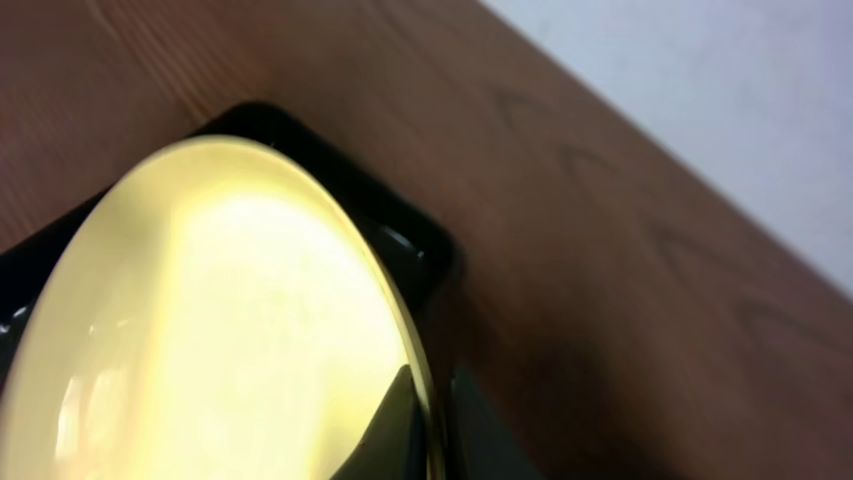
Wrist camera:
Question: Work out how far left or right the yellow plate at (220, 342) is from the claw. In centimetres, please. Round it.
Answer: 6 cm to the left

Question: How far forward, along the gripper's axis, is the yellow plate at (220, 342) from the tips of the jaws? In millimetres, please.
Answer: 35 mm

